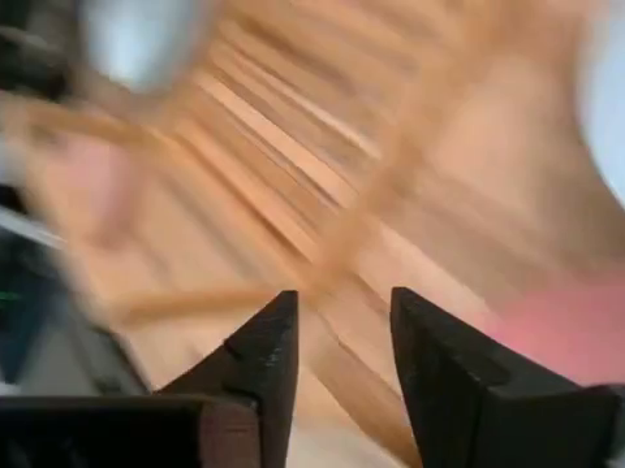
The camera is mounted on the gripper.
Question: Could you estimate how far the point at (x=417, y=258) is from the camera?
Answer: 28.0 centimeters from the camera.

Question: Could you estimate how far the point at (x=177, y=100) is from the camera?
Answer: 45.4 centimeters from the camera.

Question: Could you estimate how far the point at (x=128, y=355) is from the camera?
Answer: 48.7 centimeters from the camera.

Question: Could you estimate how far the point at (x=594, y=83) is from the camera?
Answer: 21.7 centimeters from the camera.

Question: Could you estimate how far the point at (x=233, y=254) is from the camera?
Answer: 38.7 centimeters from the camera.

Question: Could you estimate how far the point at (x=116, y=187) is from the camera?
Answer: 52.1 centimeters from the camera.

